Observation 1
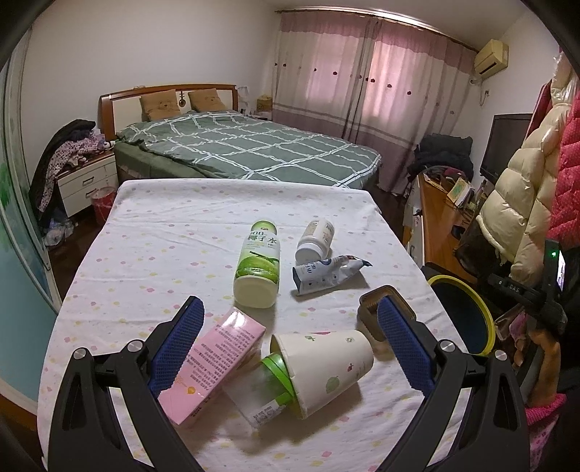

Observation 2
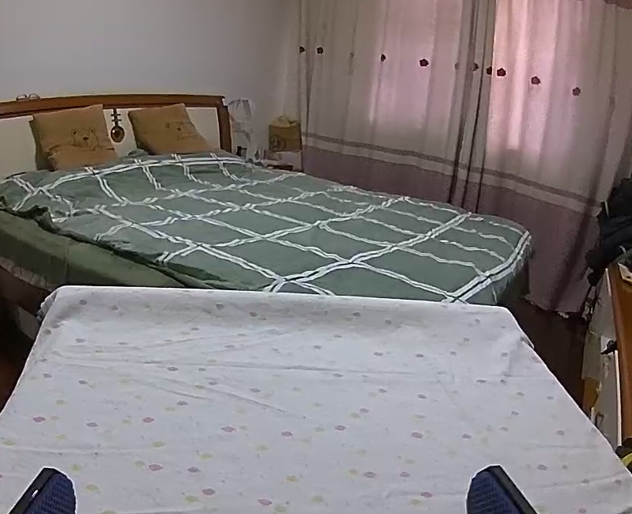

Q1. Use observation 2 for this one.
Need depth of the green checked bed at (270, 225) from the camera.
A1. About 1791mm.

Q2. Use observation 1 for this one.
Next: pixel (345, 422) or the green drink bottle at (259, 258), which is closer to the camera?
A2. Pixel (345, 422).

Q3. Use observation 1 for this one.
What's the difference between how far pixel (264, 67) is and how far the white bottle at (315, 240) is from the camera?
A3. About 2480mm.

